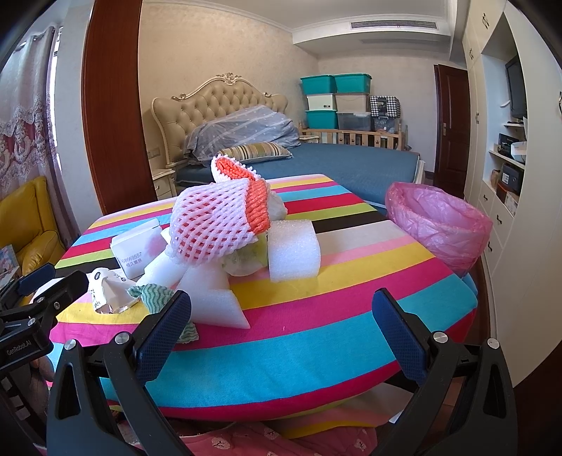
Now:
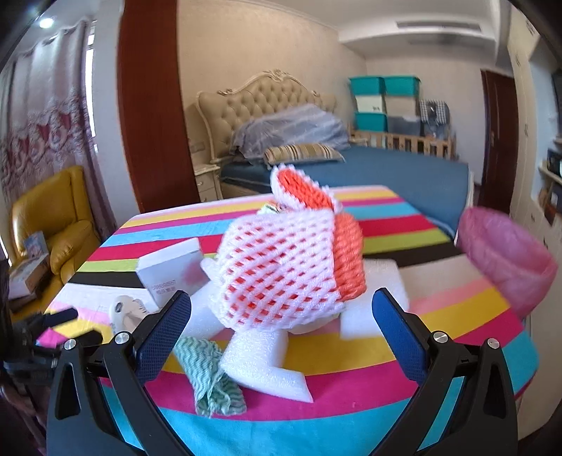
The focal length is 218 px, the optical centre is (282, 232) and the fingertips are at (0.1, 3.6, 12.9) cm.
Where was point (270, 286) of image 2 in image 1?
[205, 227]
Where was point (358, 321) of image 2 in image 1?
[284, 266]
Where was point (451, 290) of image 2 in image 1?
[372, 245]
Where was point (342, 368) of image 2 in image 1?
[272, 302]
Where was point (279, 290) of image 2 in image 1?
[211, 229]
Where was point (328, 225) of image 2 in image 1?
[243, 186]
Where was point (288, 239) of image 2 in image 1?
[217, 198]
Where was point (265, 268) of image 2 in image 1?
[202, 216]
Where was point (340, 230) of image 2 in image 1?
[252, 189]
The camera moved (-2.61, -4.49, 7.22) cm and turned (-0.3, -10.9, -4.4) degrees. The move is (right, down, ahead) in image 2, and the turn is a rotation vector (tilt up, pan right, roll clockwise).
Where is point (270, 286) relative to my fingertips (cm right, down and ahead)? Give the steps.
Same point in image 1: (205, 227)
Lens distortion: small
Corrected for the turn = (205, 227) rotated by (0.3, 10.9, 4.4) degrees = (250, 222)
Shift in y = 222 - 286 = -64 px
Pixels from centre = 222 - 232 = -10 px
Depth = (focal length * move down - pixels from centre * move ahead) / shift = (218 * (-4.49) - (-10) * 7.22) / (-64) = (-978.82 - (-72.2)) / (-64) = -906.62 / (-64) = 14.2 cm
Right of the camera = (x - centre x) * depth / focal length = (270 - 282) * 14.2 / 218 = -0.8 cm
Down from the camera = (y - centre y) * depth / focal length = (286 - 232) * 14.2 / 218 = 3.5 cm
Offset = (right, down, depth) - fingertips = (-0.8, 3.5, 14.2) - (0.1, 3.6, 12.9) = (-0.9, -0.1, 1.3) cm
Is that point where the fingertips would close? maybe
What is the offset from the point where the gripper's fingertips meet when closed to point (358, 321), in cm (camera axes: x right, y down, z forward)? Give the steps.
Same point in image 1: (284, 266)
Lens distortion: too large to triangulate
Depth by eye ~ 18.1 cm
Right of the camera ~ 7.1 cm
Down from the camera ~ 8.3 cm
Offset = (right, down, depth) - fingertips = (7.1, 8.3, 18.1) - (0.1, 3.6, 12.9) = (7.0, 4.7, 5.2) cm
Is that point where the fingertips would close? no
